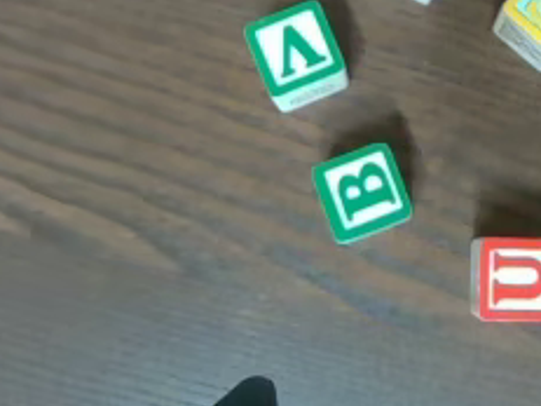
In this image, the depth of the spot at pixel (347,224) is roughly eleven inches.
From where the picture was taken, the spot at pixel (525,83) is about twelve inches away.
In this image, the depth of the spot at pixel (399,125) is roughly twelve inches.
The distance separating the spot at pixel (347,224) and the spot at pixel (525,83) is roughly four inches.
